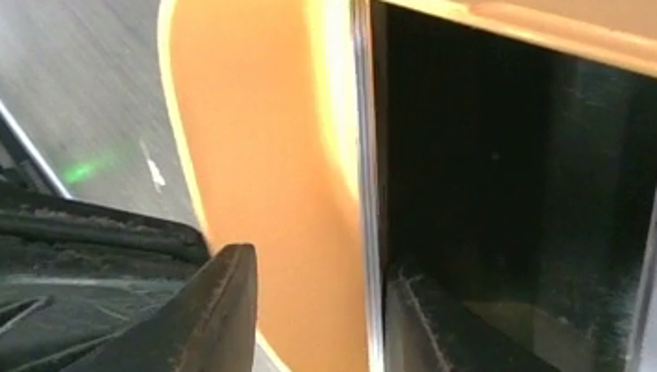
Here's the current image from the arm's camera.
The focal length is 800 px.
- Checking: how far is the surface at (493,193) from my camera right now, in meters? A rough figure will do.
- 0.14 m
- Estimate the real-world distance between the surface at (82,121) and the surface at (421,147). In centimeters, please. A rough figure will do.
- 26 cm
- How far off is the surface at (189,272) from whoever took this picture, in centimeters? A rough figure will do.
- 18 cm
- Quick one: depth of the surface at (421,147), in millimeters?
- 132 mm
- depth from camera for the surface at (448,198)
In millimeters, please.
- 137 mm
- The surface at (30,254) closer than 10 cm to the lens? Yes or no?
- no
